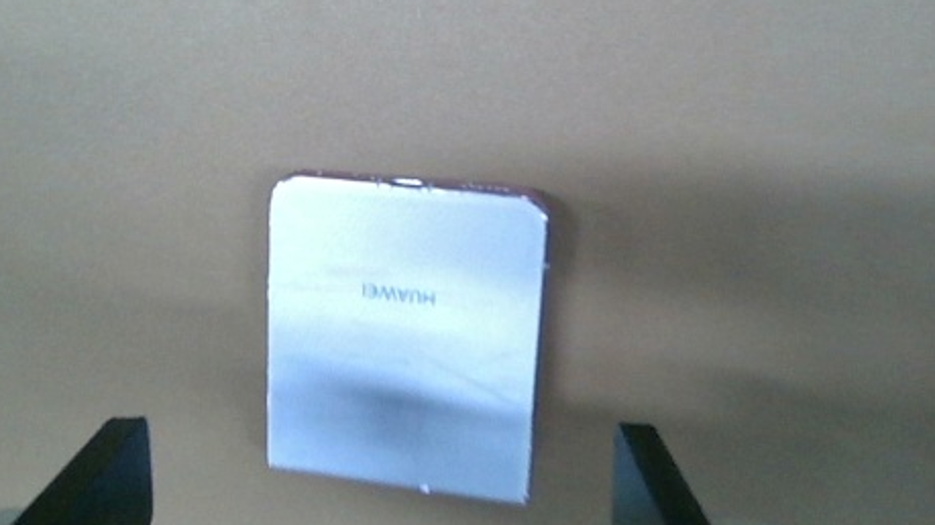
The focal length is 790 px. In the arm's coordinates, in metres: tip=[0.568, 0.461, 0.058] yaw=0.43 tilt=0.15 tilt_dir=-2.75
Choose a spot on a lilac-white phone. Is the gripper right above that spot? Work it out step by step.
Lilac-white phone: pixel (408, 334)
Where the gripper would land: (423, 361)
Error right in the image: about -0.003 m
Error up in the image: about 0.007 m
Image right, in the arm's axes = (cos(yaw), sin(yaw)) = (cos(0.43), sin(0.43)) = (0.909, 0.417)
Image up, in the arm's axes = (-sin(yaw), cos(yaw)) = (-0.417, 0.909)
Move = error right * image right + error up * image up = -0.003 * (0.909, 0.417) + 0.007 * (-0.417, 0.909) = (-0.006, 0.005) m
New position = tip + move = (0.568, 0.461) + (-0.006, 0.005) = (0.562, 0.466) m
Distance to move = sqrt((-0.006)^2 + 0.005^2) = 0.008 m
Lined up (within 0.02 m)? 0.008 < 0.02, so yes
